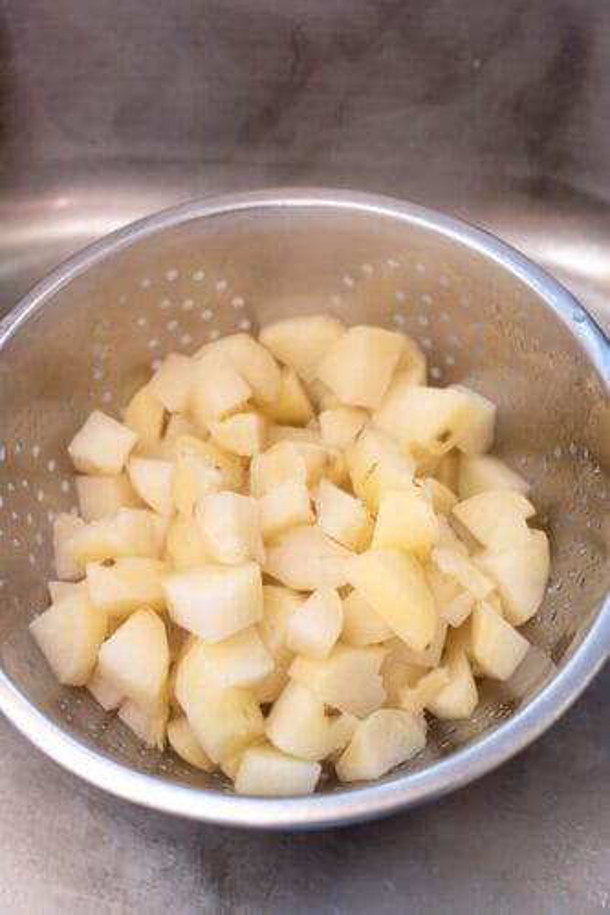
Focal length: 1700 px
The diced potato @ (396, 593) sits 64.5 centimeters from the camera.
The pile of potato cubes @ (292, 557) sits 68.0 centimeters from the camera.
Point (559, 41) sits 77.2 centimeters from the camera.
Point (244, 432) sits 71.7 centimeters from the camera.
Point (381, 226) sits 71.1 centimeters from the camera.
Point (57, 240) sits 84.7 centimeters from the camera.
